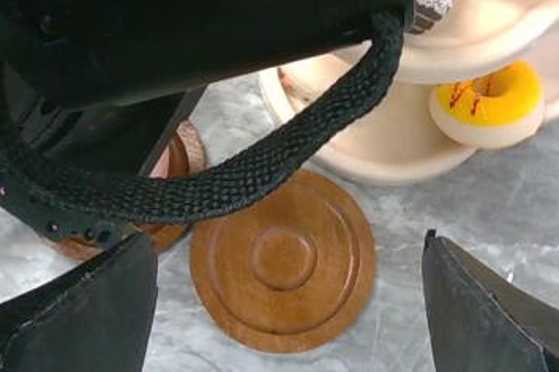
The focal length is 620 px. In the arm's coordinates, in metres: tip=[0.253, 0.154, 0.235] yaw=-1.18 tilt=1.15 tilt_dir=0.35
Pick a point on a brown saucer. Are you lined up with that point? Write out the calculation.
Brown saucer: at (283, 270)
Going straight down, the gripper lands at: (288, 248)
Gap right in the picture ≈ 0.007 m
Gap up in the picture ≈ 0.021 m, after correcting for the viewing angle (in raw pixels, the point is below the landing spot)
Picture right, in the arm's axes = (cos(yaw), sin(yaw)) = (cos(-1.18), sin(-1.18)) = (0.381, -0.925)
Picture up, in the arm's axes = (-sin(yaw), cos(yaw)) = (0.925, 0.381)
Move = gap right × picture right + gap up × picture up = 0.007 × (0.381, -0.925) + 0.021 × (0.925, 0.381) = (0.022, 0.002) m
Goal = tip + move = (0.253, 0.154) + (0.022, 0.002) = (0.275, 0.156) m
Length of the move = √(0.022² + 0.002²) = 0.022 m
Lined up (within 0.02 m)? 0.022 ≥ 0.02, so no
